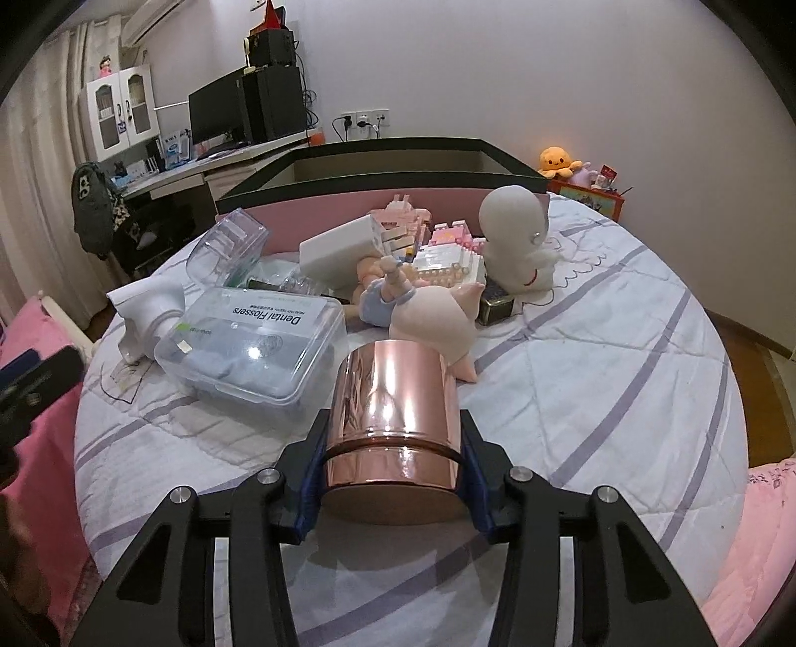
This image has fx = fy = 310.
Any idea how wide the rose-gold canister is?
about 40 mm
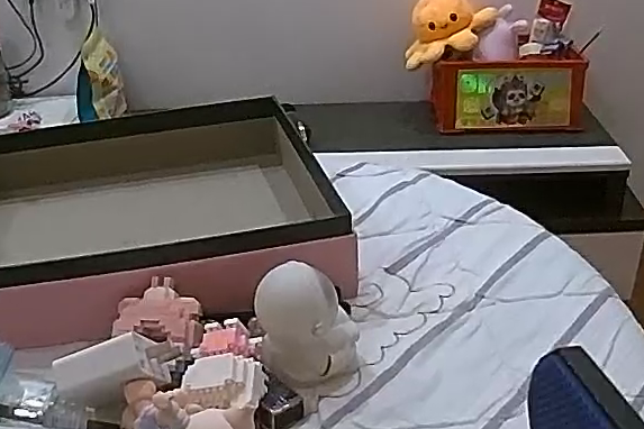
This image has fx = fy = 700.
Any idea how wide the white figurine at 307,347 is?
about 43 mm
